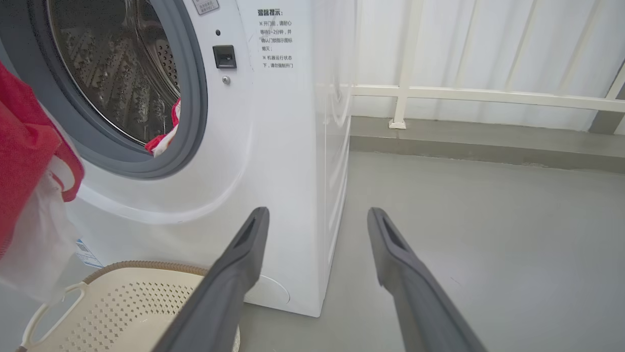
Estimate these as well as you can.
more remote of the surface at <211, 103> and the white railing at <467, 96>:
The white railing at <467, 96>
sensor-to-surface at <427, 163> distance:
1.011 m
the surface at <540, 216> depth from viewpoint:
0.715 m
